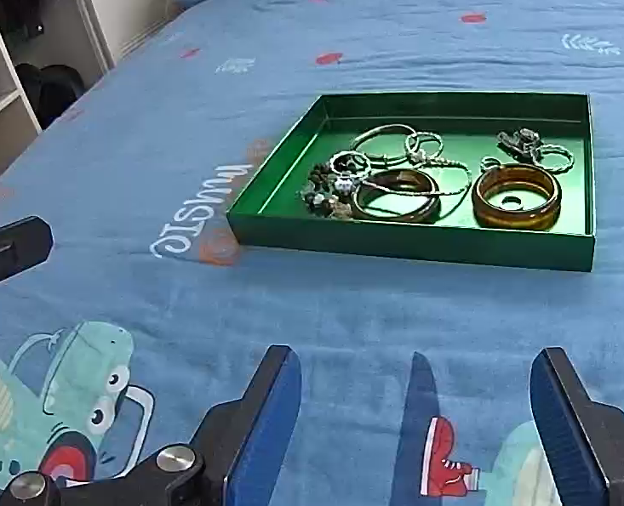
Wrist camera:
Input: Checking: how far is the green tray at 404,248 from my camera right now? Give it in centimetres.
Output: 39.1
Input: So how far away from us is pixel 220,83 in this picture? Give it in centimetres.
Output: 80.3
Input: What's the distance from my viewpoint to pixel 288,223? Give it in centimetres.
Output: 42.5
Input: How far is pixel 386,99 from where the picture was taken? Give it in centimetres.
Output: 55.3
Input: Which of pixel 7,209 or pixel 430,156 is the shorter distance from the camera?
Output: pixel 430,156
